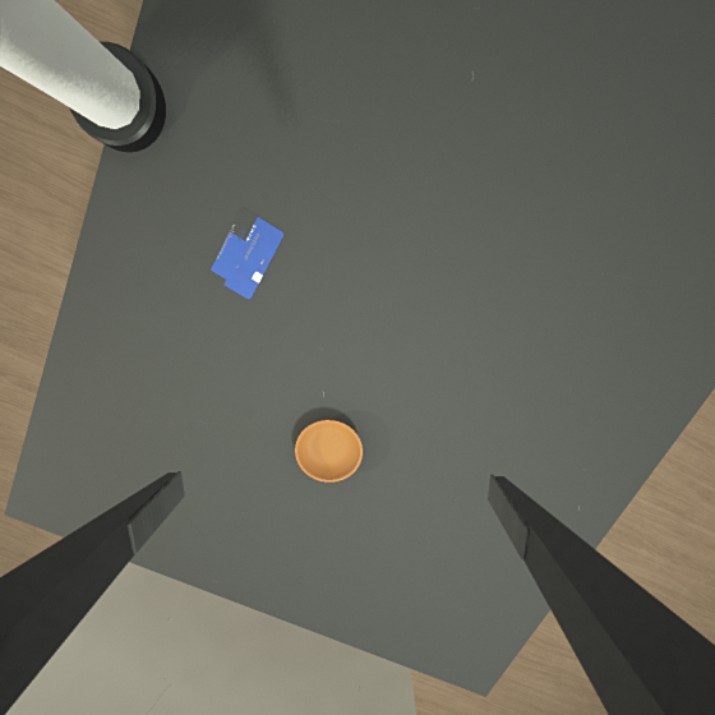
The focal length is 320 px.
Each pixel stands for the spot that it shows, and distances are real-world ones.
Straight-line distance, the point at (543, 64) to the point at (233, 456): 560 mm.
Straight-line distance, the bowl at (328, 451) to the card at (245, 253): 260 mm.
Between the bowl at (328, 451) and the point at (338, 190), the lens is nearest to the point at (338, 190).
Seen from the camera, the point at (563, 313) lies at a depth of 375 mm.
